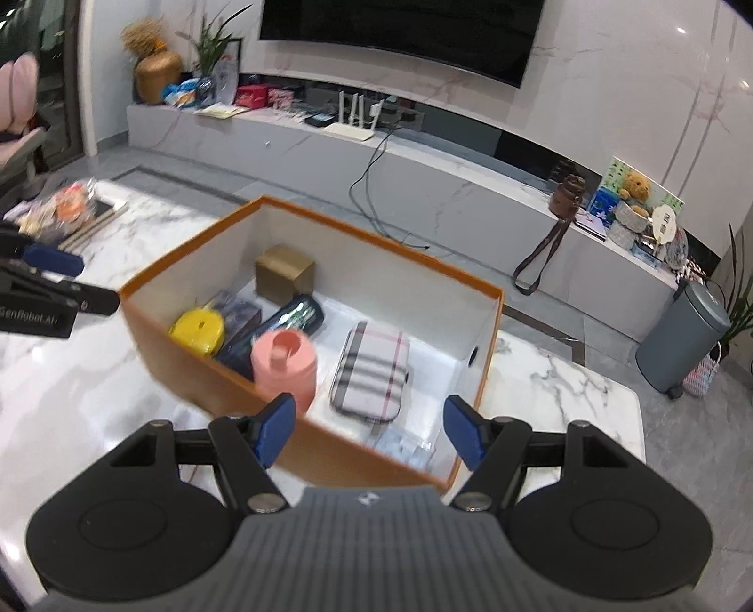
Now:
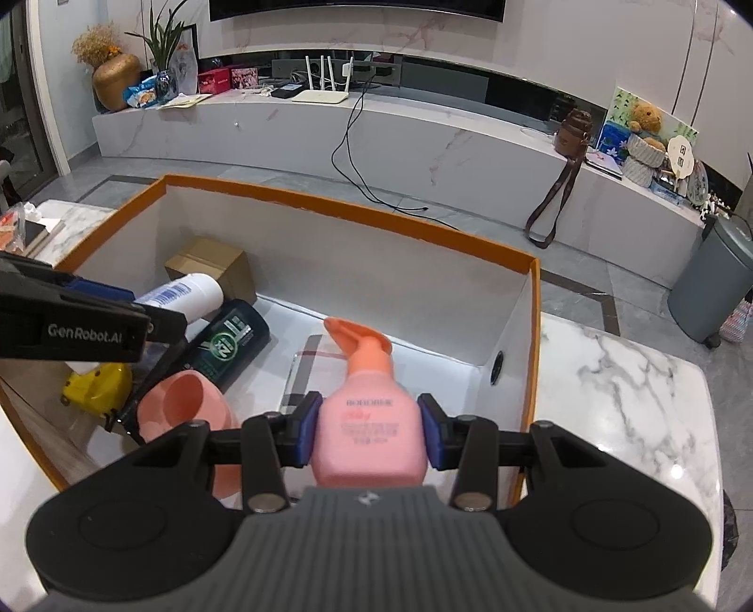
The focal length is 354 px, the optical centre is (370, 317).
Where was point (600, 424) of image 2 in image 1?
[543, 413]
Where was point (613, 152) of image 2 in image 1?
[602, 215]
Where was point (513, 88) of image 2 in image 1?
[520, 148]
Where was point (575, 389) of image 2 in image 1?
[527, 387]
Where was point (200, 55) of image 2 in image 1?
[242, 69]
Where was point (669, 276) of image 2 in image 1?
[640, 331]
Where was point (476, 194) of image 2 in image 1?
[474, 240]
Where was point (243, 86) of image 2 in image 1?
[277, 107]
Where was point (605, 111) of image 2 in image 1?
[600, 177]
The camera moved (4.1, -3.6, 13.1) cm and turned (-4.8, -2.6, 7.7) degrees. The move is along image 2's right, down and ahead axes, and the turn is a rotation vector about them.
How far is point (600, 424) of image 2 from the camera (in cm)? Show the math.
In image 1: (543, 413)
Lens distortion: too large to triangulate
Depth ≈ 23.5 cm
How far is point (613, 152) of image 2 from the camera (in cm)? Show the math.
In image 1: (602, 215)
Lens distortion: too large to triangulate
Depth ≈ 95.6 cm
